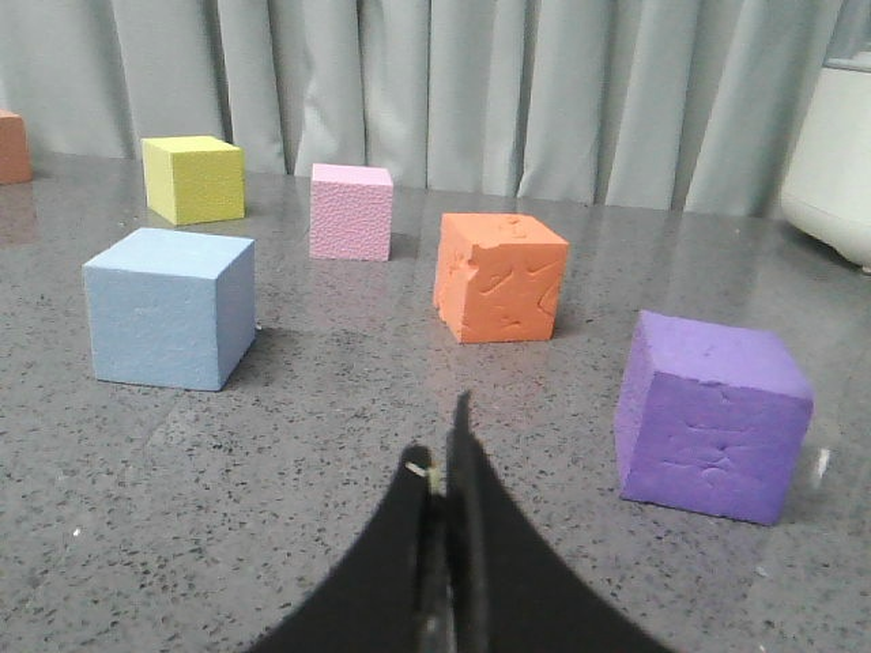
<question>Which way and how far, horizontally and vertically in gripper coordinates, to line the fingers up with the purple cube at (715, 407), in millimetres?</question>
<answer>101 mm to the right, then 50 mm down.</answer>
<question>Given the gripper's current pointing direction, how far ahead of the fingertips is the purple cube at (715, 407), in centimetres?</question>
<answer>About 12.4 cm.</answer>
